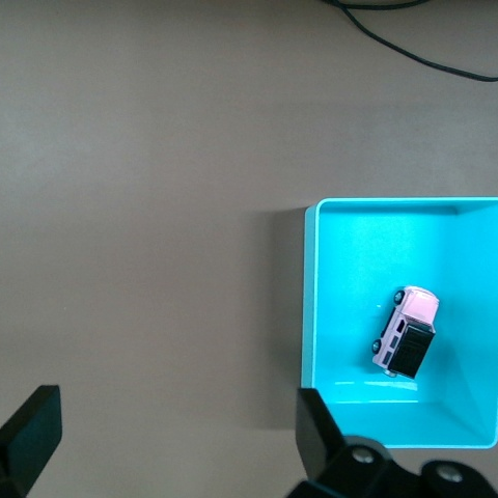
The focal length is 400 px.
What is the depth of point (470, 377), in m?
0.511
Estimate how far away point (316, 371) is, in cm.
56.1
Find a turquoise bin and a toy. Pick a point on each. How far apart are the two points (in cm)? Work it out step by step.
Turquoise bin: pixel (447, 246), depth ≈ 54.0 cm
Toy: pixel (400, 347), depth ≈ 51.7 cm
Gap in the image plane ≈ 15.0 cm
Depth gap = 54.0 − 51.7 = 2.3 cm
Distance = √(gap in the image plane² + depth gap²) = √(15.0² + 2.3²) = 15.2 cm
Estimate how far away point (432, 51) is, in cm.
50.8
